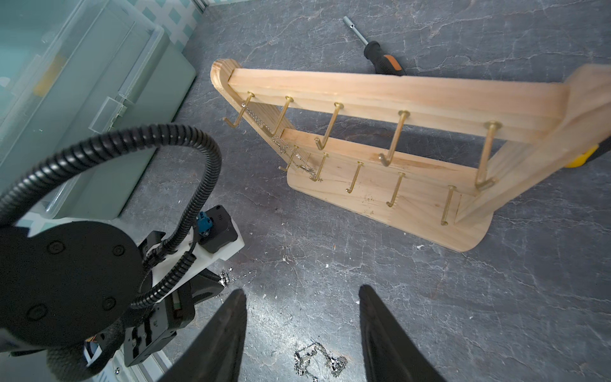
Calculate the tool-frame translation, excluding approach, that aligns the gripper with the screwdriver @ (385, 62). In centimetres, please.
11.9 centimetres to the right, 9.7 centimetres up
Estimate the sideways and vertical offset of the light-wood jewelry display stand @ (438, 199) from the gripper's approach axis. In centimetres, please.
15.9 centimetres to the right, 3.8 centimetres down
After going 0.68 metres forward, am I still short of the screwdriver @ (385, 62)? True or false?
False
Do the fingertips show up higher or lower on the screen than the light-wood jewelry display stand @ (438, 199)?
Lower
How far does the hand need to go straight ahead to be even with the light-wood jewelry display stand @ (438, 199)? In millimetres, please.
155 millimetres
